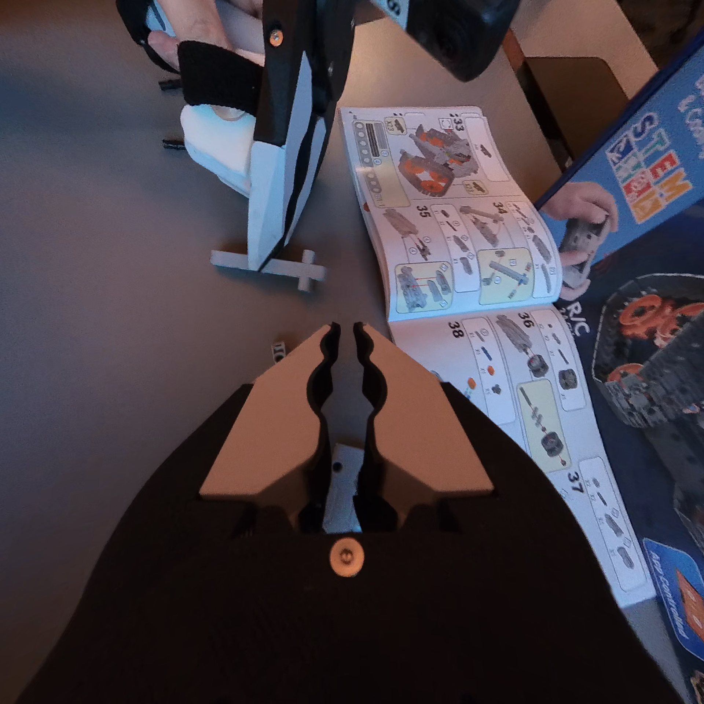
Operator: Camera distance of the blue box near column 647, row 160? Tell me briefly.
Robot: Around 146 millimetres.
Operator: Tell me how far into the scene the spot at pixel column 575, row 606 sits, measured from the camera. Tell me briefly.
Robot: It's about 48 millimetres away.
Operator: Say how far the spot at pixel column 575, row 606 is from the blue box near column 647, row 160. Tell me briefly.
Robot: The distance is about 200 millimetres.
